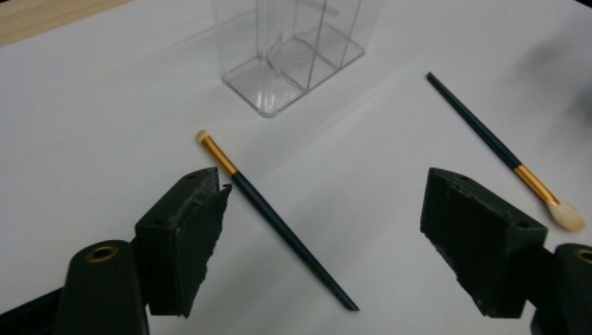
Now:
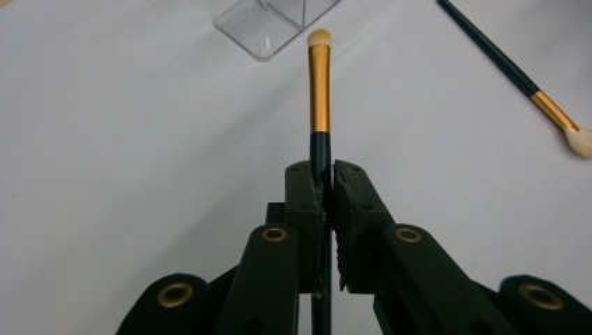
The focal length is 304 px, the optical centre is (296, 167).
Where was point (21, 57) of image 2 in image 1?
[21, 93]
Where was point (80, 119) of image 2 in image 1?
[74, 158]
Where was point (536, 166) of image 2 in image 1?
hidden
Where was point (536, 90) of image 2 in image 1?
[519, 163]
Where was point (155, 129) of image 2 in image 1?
[154, 174]
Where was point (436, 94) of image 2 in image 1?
[430, 161]
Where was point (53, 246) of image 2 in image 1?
[19, 299]
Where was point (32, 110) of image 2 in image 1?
[23, 146]
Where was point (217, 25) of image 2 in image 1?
[224, 81]
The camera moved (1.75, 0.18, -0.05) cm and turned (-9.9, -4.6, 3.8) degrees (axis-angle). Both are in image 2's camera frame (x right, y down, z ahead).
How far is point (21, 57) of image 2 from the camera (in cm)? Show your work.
In image 1: (21, 93)
Lens distortion: small
With the camera's turn undone = (21, 93) rotated by (9.9, 4.6, -3.8) degrees = (44, 59)
Disparity in x = 44 − 21 = 23 px
Pixels from centre = 44 − 296 = -252 px
Depth = (focal length × move right − pixels from centre × move ahead) ÷ disparity = (304 × 1.75 − (-252) × (-0.05)) ÷ 23 = (532 − 12.6) ÷ 23 = 519.4 ÷ 23 = 22.6 cm
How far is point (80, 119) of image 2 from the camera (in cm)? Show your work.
In image 1: (74, 158)
Lens distortion: small
With the camera's turn undone = (74, 158) rotated by (9.9, 4.6, -3.8) degrees = (105, 120)
Disparity in x = 105 − 80 = 25 px
Pixels from centre = 105 − 296 = -191 px
Depth = (focal length × move right − pixels from centre × move ahead) ÷ disparity = (304 × 1.75 − (-191) × (-0.05)) ÷ 25 = (532 − 9.55) ÷ 25 = 522.45 ÷ 25 = 20.9 cm
